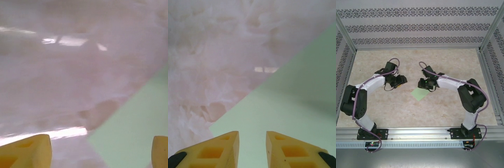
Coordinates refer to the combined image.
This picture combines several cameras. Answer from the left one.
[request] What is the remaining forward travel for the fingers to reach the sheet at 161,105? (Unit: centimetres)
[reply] 11.7 cm
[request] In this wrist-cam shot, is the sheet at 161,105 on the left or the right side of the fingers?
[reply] Right
